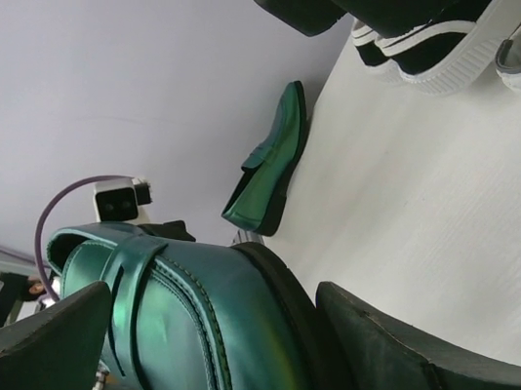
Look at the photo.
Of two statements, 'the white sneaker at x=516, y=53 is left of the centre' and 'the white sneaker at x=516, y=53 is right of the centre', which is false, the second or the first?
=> the first
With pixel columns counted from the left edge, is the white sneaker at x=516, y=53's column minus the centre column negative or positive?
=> positive
